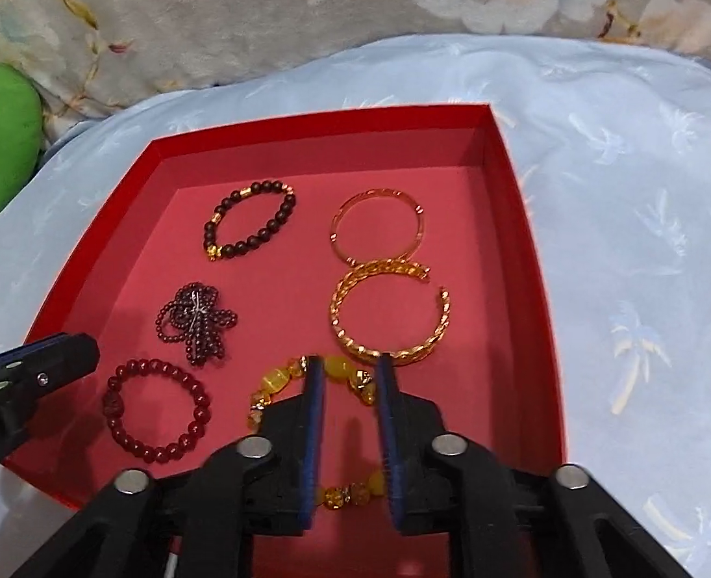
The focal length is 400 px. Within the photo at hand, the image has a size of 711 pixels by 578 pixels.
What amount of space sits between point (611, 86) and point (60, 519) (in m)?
0.471

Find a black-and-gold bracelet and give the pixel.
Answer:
(249,217)

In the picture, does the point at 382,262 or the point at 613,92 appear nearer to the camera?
the point at 382,262

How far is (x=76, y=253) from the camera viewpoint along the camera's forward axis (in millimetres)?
194

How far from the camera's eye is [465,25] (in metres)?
0.342

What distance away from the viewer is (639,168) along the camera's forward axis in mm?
223

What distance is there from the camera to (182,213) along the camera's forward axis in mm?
272

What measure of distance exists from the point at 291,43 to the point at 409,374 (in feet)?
1.239

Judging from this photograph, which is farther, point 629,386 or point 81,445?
point 81,445

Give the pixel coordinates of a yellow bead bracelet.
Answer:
(281,380)

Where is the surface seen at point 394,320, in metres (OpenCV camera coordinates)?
(0.019, 0.015, 0.193)

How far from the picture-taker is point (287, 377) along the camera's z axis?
0.588ft

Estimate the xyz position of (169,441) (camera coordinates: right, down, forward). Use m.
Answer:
(-0.088, 0.074, 0.168)

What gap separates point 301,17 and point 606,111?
308mm

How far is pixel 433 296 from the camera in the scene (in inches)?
7.78

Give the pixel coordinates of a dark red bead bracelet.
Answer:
(158, 412)

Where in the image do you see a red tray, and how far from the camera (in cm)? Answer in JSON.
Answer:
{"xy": [528, 249], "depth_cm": 15.0}

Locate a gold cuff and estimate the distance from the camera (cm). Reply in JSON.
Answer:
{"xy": [385, 321], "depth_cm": 19.4}

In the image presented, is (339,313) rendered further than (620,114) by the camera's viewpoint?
No

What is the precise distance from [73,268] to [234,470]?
0.626 ft

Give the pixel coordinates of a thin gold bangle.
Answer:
(378, 223)

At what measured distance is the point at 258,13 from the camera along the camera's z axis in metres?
0.341

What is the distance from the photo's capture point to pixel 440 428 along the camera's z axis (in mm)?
89
